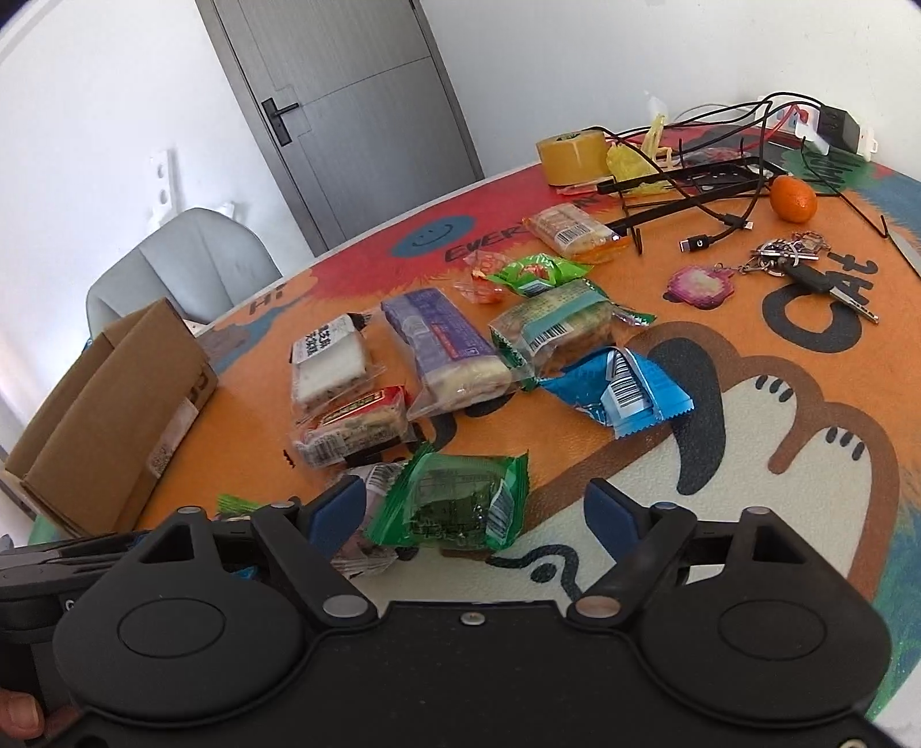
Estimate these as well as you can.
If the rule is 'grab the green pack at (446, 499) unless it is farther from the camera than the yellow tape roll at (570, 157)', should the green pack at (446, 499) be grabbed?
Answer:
yes
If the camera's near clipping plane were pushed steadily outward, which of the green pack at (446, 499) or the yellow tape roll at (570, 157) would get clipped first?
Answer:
the green pack
